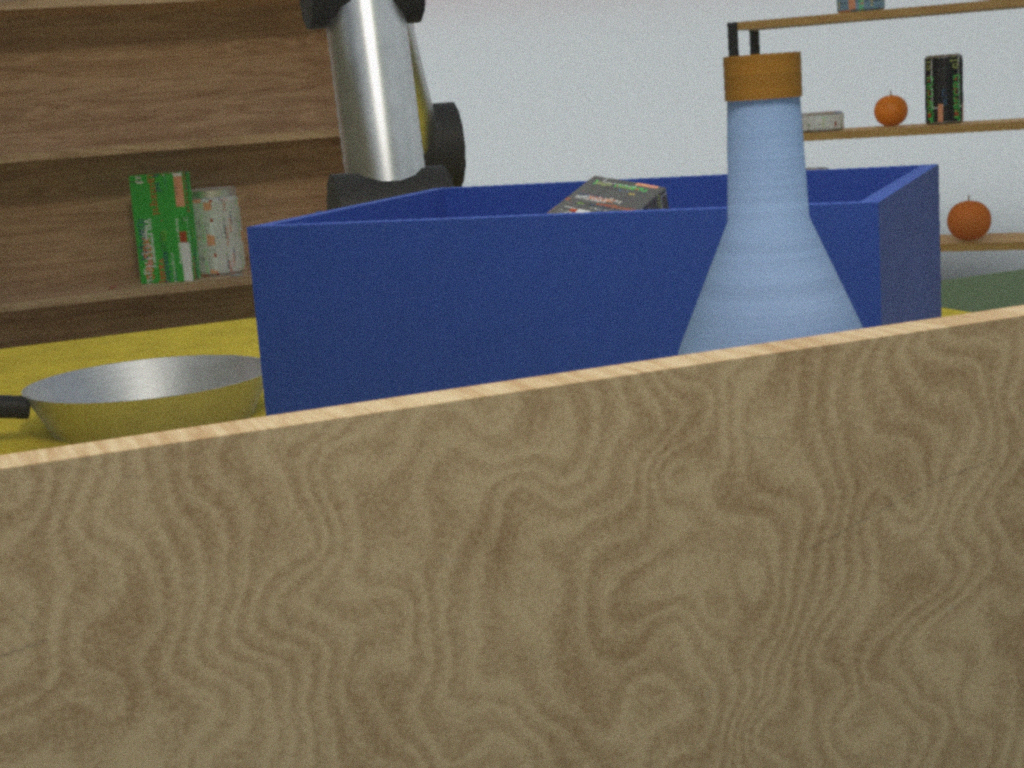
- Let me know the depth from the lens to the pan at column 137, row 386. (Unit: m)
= 1.59
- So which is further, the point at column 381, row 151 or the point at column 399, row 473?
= point at column 381, row 151
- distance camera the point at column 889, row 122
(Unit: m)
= 2.79
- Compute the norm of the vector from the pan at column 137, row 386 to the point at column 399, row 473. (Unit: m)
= 1.15
